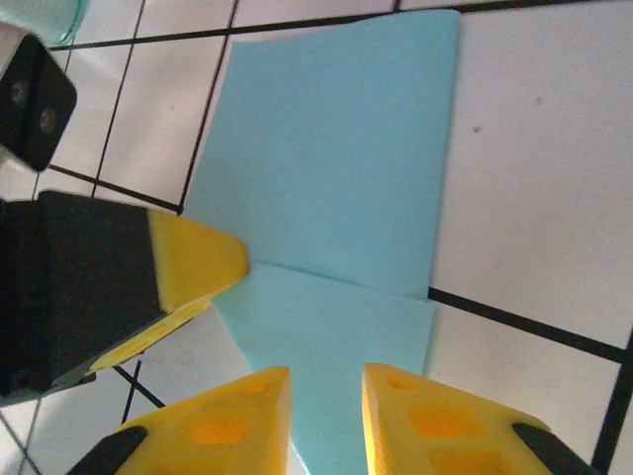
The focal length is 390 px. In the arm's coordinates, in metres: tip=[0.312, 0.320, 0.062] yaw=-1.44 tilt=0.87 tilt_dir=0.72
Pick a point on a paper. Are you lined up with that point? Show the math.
Paper: at (336, 168)
Spot straight below the gripper: (405, 368)
Gap right in the image ≈ -0.023 m
Gap up in the image ≈ 0.077 m
Image right, in the arm's axes = (cos(yaw), sin(yaw)) = (cos(-1.44), sin(-1.44)) = (0.130, -0.991)
Image up, in the arm's axes = (-sin(yaw), cos(yaw)) = (0.991, 0.130)
Move = gap right · image right + gap up · image up = -0.023 · (0.130, -0.991) + 0.077 · (0.991, 0.130) = (0.073, 0.033) m
Goal = tip + move = (0.312, 0.320) + (0.073, 0.033) = (0.385, 0.353) m
Length of the move = √(0.073² + 0.033²) = 0.080 m
Lined up (within 0.02 m)? 0.080 ≥ 0.02, so no
